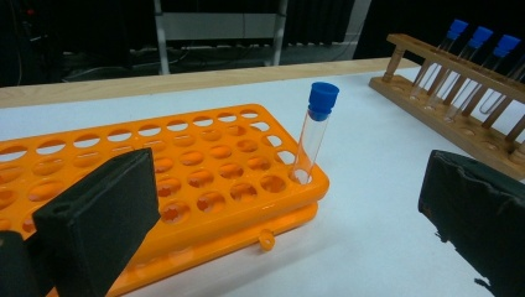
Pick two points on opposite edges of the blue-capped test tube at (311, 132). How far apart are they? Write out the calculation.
Physical size ≈ 1.3 cm
Edge pixels: (302, 129), (322, 136)
Size in pixels = √((322 - 302)² + (136 - 129)²) = 21 px
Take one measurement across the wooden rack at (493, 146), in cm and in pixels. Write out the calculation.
Physical size ≈ 9.3 cm
Edge pixels: (443, 135), (475, 64)
Size in pixels = √((475 - 443)² + (135 - 64)²) = 78 px
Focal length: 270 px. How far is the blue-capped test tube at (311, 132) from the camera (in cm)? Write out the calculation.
Depth = focal length · physical size / size in pixels = 270 · 1.3 / 21 = 16.7 cm
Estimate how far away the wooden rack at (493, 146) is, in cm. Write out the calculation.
Depth = focal length · physical size / size in pixels = 270 · 9.3 / 78 = 32.2 cm
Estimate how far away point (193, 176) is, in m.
0.189
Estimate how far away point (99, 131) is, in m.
0.211
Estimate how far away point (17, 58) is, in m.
1.060
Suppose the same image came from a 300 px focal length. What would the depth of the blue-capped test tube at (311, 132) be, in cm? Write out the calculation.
Depth = focal length · physical size / size in pixels = 300 · 1.3 / 21 = 18.6 cm
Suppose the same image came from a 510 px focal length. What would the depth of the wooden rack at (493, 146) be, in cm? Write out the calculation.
Depth = focal length · physical size / size in pixels = 510 · 9.3 / 78 = 60.8 cm
